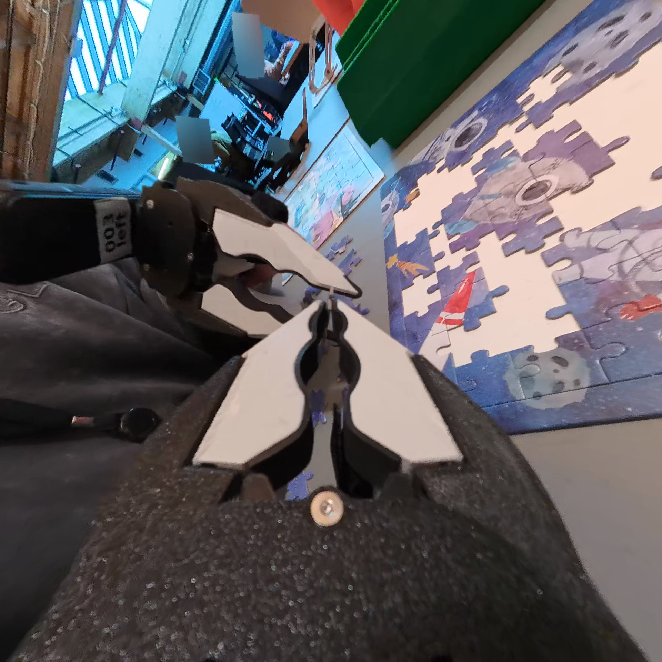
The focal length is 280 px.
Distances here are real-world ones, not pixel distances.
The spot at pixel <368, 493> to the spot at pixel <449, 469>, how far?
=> Roughly 13.8 cm in a straight line.
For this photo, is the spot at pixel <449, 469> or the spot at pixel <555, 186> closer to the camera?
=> Looks like the spot at pixel <449, 469>.
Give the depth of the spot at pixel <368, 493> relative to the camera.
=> It's 17.9 cm away.
